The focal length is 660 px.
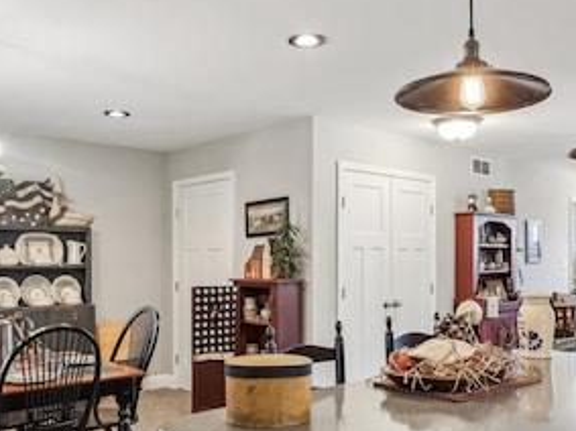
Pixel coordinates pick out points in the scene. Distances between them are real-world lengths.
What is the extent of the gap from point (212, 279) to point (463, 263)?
243cm

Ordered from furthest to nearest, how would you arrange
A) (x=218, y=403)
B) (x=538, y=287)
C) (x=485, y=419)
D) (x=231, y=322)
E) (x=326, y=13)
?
(x=538, y=287), (x=231, y=322), (x=218, y=403), (x=326, y=13), (x=485, y=419)

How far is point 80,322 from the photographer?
584 centimetres

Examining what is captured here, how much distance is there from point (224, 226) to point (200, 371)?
1663 mm

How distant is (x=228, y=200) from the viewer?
6.11 meters

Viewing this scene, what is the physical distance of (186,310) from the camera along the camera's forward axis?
21.7ft

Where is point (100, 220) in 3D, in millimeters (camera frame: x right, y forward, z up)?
(-1802, 6376, -60)

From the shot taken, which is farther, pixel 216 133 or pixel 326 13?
pixel 216 133

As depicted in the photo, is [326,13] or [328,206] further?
[328,206]

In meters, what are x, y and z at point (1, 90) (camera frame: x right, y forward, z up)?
(-1.90, 4.44, 0.82)

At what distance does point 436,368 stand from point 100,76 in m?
3.02

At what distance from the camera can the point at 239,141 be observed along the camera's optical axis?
6036 millimetres

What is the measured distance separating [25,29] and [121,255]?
344 centimetres

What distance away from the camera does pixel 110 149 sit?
649cm

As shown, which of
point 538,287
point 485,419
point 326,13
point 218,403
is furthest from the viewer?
point 538,287

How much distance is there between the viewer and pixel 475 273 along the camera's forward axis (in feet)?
21.0

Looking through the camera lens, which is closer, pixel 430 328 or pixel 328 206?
pixel 328 206

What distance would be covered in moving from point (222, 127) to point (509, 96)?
400cm

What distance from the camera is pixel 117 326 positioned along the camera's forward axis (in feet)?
19.3

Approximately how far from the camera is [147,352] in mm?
3677

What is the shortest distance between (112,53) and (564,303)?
19.3 feet

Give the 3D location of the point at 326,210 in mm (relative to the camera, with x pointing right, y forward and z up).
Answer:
(309, 5302, 32)

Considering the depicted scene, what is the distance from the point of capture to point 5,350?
10.8 feet
